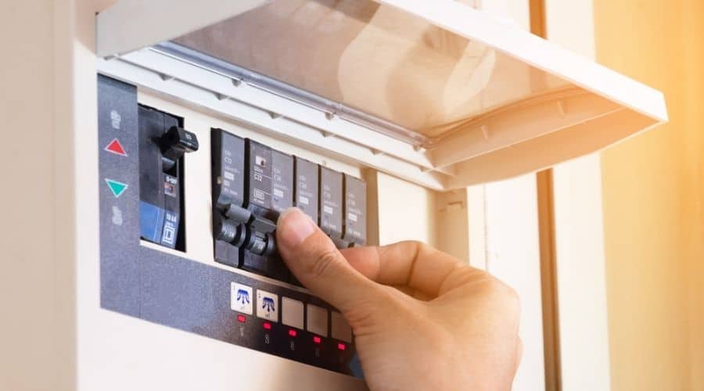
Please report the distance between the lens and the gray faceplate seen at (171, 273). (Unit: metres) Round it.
0.79 meters
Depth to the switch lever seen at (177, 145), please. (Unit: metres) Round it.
0.80 meters
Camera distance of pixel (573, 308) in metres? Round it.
1.11 meters
